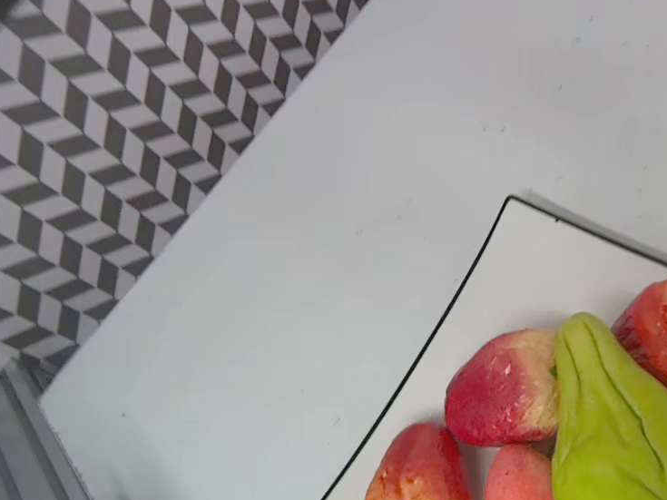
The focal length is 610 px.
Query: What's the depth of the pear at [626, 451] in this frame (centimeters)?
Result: About 23.6 centimeters
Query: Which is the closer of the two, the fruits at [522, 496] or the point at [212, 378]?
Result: The fruits at [522, 496]
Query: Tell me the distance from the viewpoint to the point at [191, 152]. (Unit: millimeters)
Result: About 618 millimeters
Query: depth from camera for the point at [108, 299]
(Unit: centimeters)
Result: About 62.8 centimeters
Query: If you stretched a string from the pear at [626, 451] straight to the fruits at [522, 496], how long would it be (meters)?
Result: About 0.069 meters
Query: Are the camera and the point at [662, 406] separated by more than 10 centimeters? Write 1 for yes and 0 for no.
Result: 1
